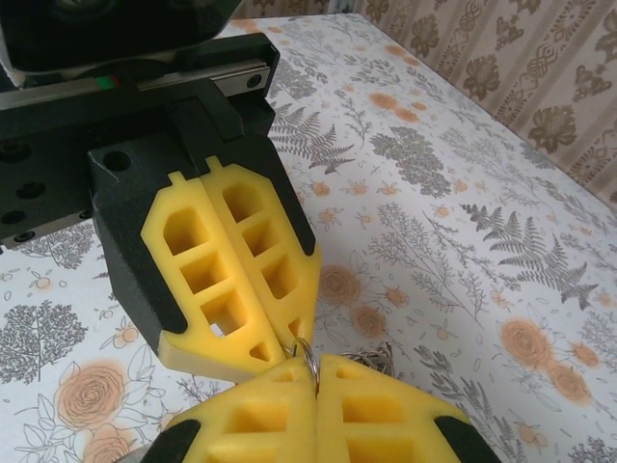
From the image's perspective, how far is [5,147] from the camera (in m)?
0.086

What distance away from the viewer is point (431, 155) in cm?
47.8

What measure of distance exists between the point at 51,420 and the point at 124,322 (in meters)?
0.071

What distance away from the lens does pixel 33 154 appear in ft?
0.290

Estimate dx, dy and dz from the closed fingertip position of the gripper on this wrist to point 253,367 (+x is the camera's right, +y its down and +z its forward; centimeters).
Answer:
(-1.6, 0.0, 0.4)

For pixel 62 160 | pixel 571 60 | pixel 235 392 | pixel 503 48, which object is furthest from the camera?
pixel 503 48

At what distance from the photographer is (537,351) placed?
323 mm

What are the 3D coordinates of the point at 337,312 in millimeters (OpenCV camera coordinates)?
(22, 67, 312)

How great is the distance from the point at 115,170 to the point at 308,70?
1.685 ft

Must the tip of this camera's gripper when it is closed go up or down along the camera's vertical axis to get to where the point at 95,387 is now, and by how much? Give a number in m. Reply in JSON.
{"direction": "down", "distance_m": 0.067}

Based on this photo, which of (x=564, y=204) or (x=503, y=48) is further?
(x=503, y=48)

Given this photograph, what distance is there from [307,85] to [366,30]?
25.9 cm

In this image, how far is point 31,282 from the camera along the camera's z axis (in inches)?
11.04

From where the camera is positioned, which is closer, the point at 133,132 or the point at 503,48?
the point at 133,132

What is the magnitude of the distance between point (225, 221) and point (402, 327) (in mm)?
249

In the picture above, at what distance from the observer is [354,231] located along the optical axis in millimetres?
372

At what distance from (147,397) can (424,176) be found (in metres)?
0.363

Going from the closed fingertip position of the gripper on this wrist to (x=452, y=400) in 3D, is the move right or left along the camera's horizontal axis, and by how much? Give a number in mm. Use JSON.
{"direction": "right", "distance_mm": 106}

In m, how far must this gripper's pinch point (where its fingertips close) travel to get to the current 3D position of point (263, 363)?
0.015

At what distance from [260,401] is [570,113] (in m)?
0.610

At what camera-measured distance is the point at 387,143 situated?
47.8 cm

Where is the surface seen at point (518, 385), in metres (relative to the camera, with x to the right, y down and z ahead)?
(0.166, 0.124, 0.300)

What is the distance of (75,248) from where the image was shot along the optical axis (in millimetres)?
305

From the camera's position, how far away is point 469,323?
1.077ft

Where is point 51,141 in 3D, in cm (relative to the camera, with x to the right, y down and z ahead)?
(-6.2, -2.1, 8.9)

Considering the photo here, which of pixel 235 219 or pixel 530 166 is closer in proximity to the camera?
pixel 235 219

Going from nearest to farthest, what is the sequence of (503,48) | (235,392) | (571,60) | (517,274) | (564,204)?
(235,392)
(517,274)
(564,204)
(571,60)
(503,48)
